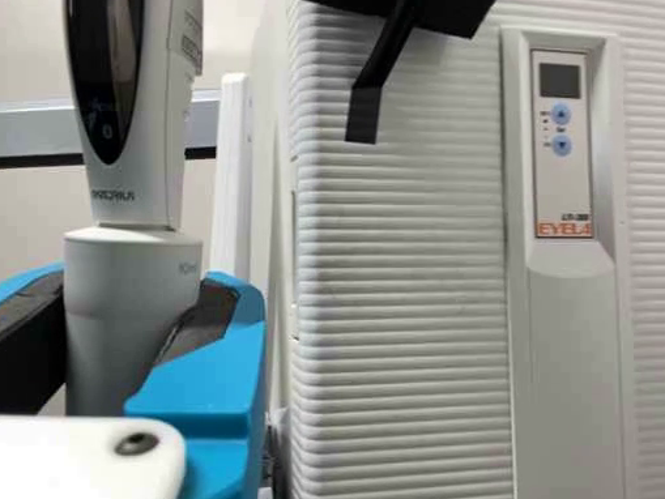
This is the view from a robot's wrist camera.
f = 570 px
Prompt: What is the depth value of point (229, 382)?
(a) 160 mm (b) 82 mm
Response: b

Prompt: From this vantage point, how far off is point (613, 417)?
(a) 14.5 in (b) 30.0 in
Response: a

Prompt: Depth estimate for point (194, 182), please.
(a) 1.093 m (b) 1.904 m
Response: a

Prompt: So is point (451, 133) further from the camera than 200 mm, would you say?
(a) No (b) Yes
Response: b

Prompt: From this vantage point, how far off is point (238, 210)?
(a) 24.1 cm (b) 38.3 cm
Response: b

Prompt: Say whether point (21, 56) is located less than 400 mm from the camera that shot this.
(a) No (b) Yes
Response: a

